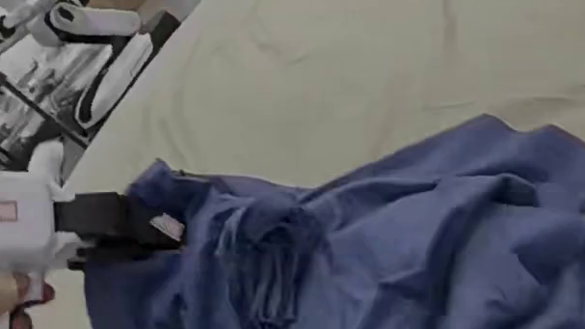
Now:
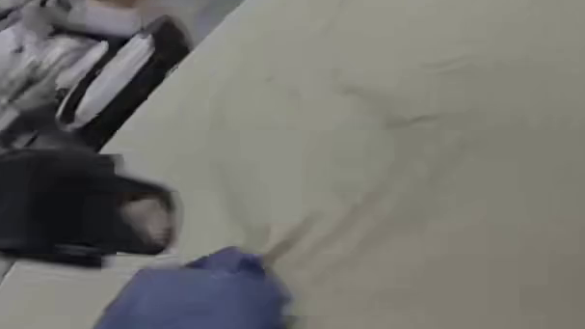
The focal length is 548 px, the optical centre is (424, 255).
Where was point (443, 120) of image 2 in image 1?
[318, 56]
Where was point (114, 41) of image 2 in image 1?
[118, 41]
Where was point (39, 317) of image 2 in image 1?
hidden
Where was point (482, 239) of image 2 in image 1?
[321, 135]
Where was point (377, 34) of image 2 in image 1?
[292, 0]
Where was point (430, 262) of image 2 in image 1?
[287, 159]
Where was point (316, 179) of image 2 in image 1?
[232, 119]
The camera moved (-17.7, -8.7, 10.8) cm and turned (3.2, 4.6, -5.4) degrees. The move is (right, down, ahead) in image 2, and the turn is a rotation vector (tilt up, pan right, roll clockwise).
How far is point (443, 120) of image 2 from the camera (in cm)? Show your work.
In image 1: (318, 56)
Lens distortion: too large to triangulate
Estimated depth ≈ 52.8 cm
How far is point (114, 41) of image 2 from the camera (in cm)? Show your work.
In image 1: (118, 41)
Lens distortion: too large to triangulate
Estimated depth ≈ 222.2 cm
